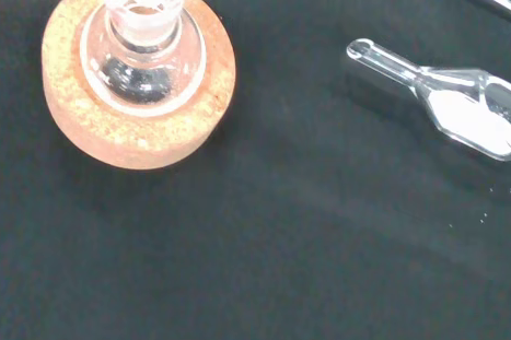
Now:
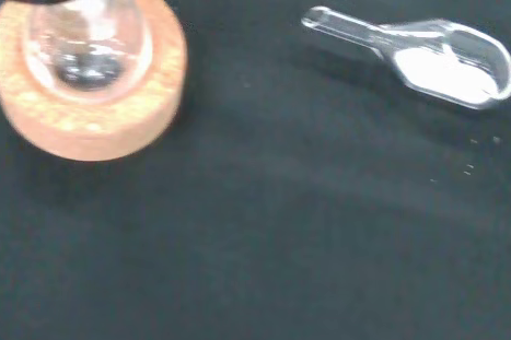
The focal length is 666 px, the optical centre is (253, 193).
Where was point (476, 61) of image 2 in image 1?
[505, 113]
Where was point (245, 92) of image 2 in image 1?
[283, 115]
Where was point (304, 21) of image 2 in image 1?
[349, 51]
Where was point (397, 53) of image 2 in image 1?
[432, 93]
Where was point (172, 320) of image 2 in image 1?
[192, 338]
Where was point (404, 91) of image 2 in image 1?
[433, 131]
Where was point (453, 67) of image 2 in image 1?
[483, 115]
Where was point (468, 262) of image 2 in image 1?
[472, 308]
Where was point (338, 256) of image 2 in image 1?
[354, 289]
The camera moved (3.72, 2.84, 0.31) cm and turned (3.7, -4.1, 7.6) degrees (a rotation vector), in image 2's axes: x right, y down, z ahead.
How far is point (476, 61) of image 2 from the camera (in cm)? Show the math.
In image 1: (505, 113)
Lens distortion: small
With the camera's turn undone = (505, 113) rotated by (-3.7, 4.1, -7.6) degrees = (548, 118)
Disparity in x = 548 − 476 = 72 px
Pixels from centre = 548 − 253 = 295 px
Depth = (focal length × move right − pixels from centre × move ahead) / disparity = (666 × 3.72 − 295 × 0.31) / 72 = (2477.52 − 91.45) / 72 = 2386.07 / 72 = 33.1 cm
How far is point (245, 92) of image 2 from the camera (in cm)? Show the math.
In image 1: (283, 115)
Lens distortion: small
With the camera's turn undone = (283, 115) rotated by (-3.7, 4.1, -7.6) degrees = (323, 151)
Disparity in x = 323 − 245 = 78 px
Pixels from centre = 323 − 253 = 70 px
Depth = (focal length × move right − pixels from centre × move ahead) / disparity = (666 × 3.72 − 70 × 0.31) / 78 = (2477.52 − 21.7) / 78 = 2455.82 / 78 = 31.5 cm
